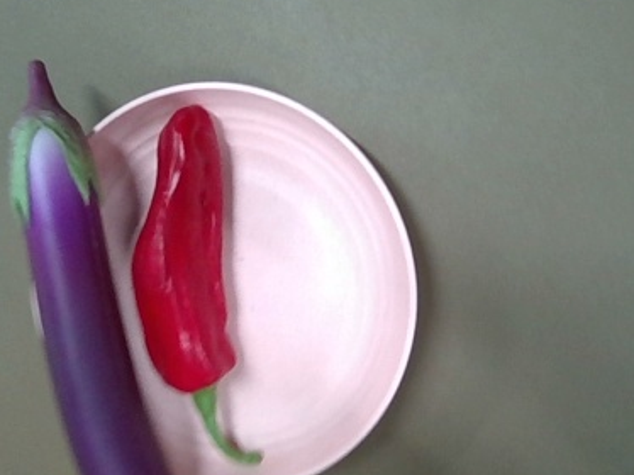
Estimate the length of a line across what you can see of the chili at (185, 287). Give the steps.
Actual size ~ 14.5 cm
Endpoints: (165, 126), (203, 422)
Apparent size = sqrt((203 - 165)**2 + (422 - 126)**2) = 298 px
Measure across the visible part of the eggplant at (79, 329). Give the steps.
Actual size ~ 3.6 cm
Endpoints: (43, 339), (120, 318)
Apparent size = sqrt((120 - 43)**2 + (339 - 318)**2) = 80 px
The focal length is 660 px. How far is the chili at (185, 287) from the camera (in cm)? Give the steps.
Distance = focal length * actual size / apparent size = 660 * 14.5 / 298 = 32.1 cm
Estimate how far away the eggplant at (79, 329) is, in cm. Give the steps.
Distance = focal length * actual size / apparent size = 660 * 3.6 / 80 = 29.7 cm
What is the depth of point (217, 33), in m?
0.324
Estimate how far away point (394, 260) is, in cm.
29.6
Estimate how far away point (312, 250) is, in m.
0.320
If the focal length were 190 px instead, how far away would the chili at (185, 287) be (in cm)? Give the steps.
Distance = focal length * actual size / apparent size = 190 * 14.5 / 298 = 9.2 cm
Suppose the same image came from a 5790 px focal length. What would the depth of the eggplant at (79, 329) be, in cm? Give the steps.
Distance = focal length * actual size / apparent size = 5790 * 3.6 / 80 = 260.6 cm
